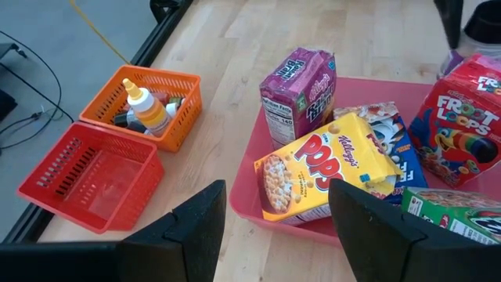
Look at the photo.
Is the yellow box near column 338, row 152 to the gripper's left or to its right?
Right.
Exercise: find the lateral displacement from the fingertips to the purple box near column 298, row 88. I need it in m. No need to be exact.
0.03m to the right to line up with the purple box near column 298, row 88.
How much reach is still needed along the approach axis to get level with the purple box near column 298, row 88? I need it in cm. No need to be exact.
Around 13cm to go.
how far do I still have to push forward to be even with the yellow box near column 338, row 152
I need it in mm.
About 120mm.
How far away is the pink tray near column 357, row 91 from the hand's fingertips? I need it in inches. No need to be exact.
Close to 10in.
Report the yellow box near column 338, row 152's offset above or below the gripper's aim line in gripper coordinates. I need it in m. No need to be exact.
For the arm to point straight at the yellow box near column 338, row 152, its up/down shift in gripper coordinates is 0.03m down.
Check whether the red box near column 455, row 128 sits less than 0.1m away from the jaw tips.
No
